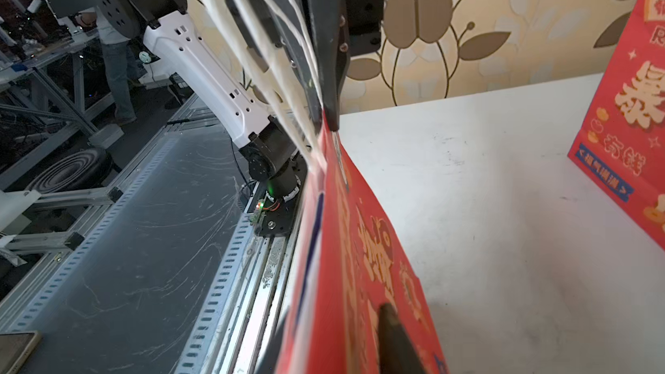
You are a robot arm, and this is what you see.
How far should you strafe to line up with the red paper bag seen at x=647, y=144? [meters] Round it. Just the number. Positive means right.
0.36
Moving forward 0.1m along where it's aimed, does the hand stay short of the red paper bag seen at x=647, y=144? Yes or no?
yes
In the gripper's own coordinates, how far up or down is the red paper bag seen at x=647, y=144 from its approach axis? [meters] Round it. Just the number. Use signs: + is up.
-0.03
